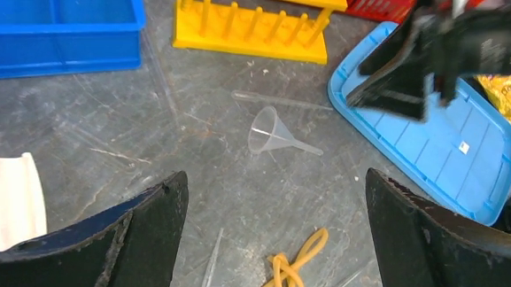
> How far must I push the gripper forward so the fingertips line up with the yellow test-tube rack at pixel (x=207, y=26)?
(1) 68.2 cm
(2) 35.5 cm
2
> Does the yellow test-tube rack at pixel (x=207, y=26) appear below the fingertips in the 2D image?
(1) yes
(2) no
2
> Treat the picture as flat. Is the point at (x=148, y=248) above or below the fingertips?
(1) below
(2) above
1
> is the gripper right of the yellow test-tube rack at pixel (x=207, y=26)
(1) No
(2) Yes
2
